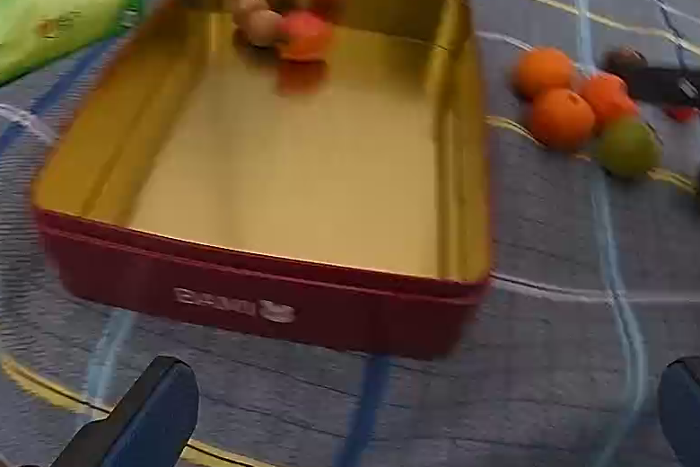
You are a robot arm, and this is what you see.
Q: What's the green fruit's width?
A: 1.5 in
Q: Report the depth value at the green fruit.
A: 12.0 in
Q: Is it the cloth or the tin that's farther from the camera?
A: the cloth
